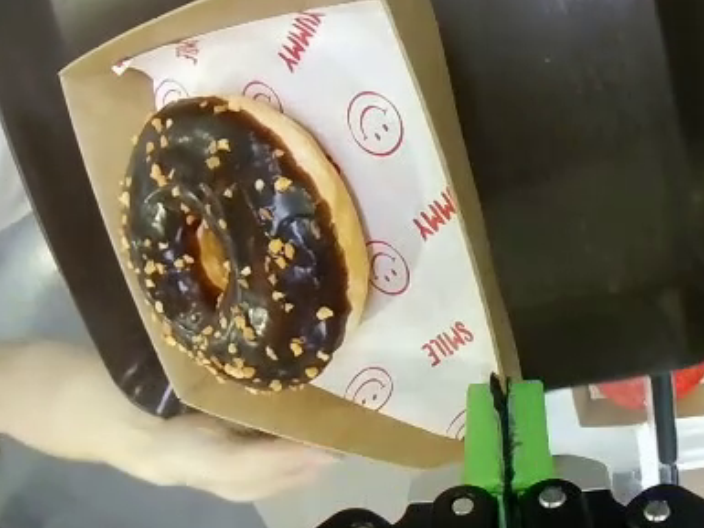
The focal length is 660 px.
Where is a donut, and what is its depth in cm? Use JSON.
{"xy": [244, 236], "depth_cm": 16.0}
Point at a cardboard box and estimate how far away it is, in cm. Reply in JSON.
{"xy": [110, 105], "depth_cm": 19.9}
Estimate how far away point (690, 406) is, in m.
0.507
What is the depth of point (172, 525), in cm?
226.0
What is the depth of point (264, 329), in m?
0.169
